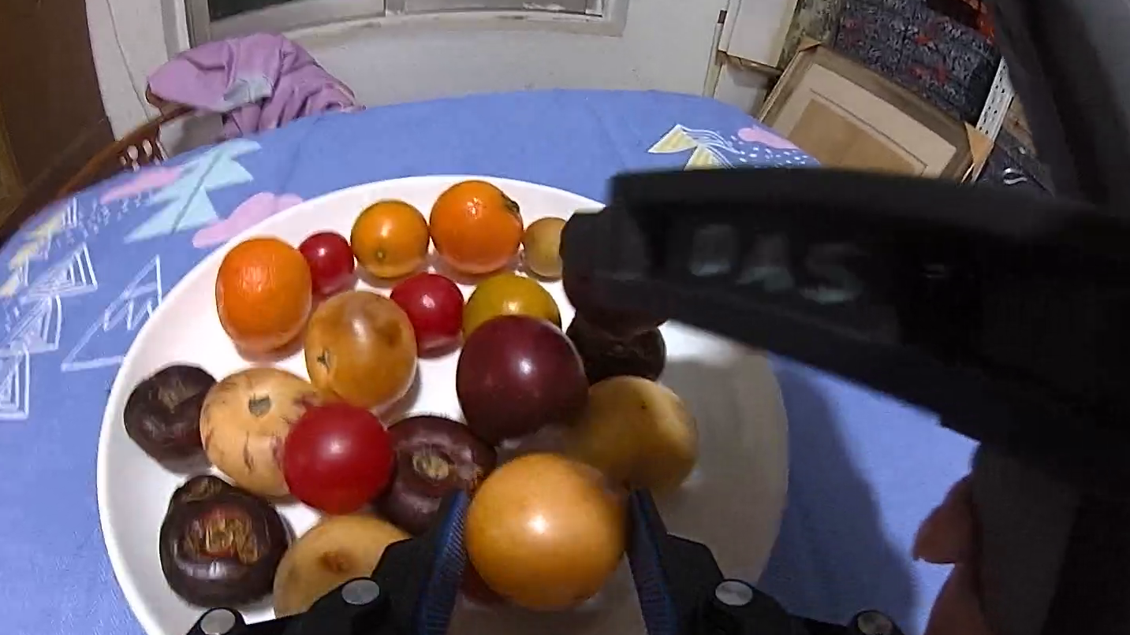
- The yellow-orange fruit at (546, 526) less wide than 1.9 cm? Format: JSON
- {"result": false}
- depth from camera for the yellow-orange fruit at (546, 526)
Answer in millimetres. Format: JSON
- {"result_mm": 100}
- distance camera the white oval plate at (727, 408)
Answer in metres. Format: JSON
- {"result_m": 0.167}
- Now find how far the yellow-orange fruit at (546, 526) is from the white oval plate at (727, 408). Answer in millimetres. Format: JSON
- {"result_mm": 96}
